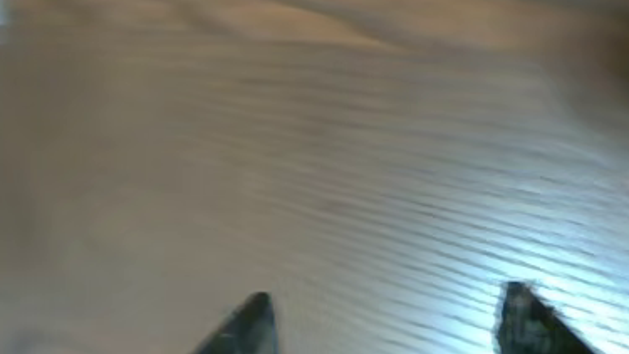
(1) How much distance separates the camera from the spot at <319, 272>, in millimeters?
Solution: 204
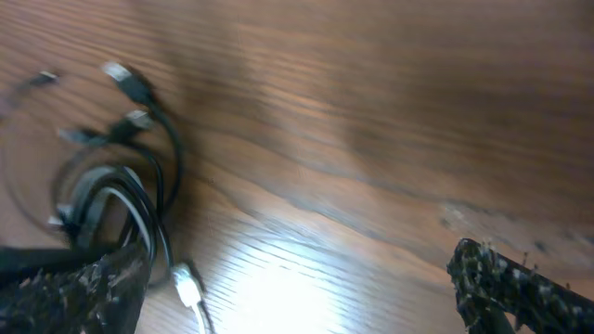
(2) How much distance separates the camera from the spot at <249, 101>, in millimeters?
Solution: 205
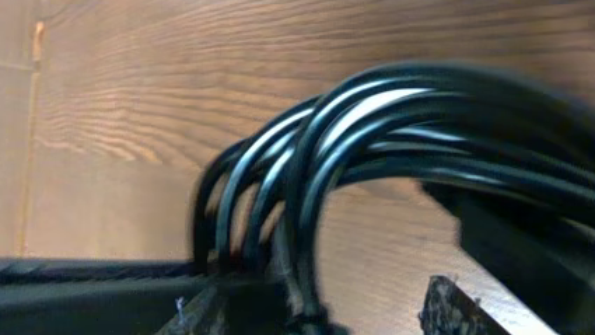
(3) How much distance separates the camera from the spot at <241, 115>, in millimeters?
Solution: 345
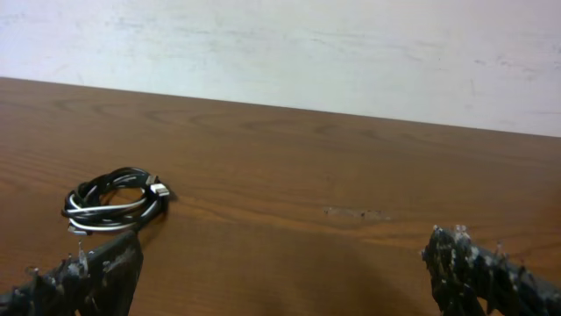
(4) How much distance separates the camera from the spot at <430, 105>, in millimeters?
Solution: 570
